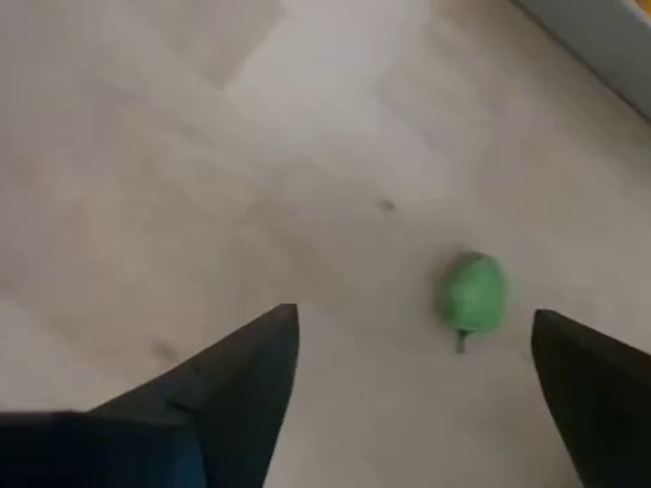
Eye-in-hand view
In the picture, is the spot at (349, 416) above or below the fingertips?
below
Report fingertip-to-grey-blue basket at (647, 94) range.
about 6.6 inches
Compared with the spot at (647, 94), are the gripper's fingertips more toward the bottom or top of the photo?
bottom
